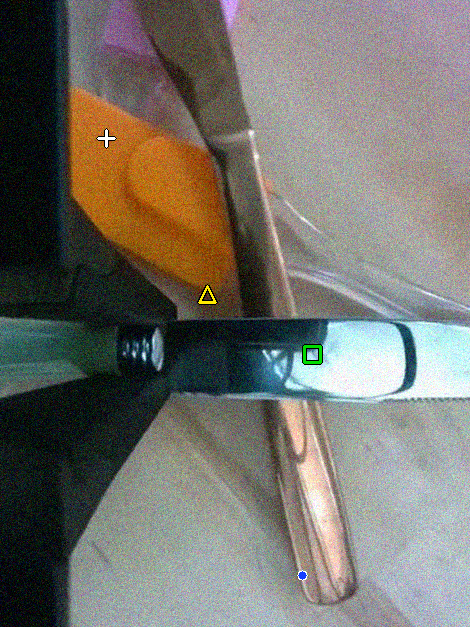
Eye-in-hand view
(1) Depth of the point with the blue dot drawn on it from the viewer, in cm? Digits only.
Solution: 10.6
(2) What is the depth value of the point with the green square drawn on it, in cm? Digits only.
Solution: 9.4
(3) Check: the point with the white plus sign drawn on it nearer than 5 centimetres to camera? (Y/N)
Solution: N.
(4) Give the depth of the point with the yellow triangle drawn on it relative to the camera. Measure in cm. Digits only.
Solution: 10.9
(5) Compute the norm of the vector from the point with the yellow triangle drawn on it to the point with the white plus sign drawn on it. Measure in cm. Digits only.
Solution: 4.7
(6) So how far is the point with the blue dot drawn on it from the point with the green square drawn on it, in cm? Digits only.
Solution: 5.8
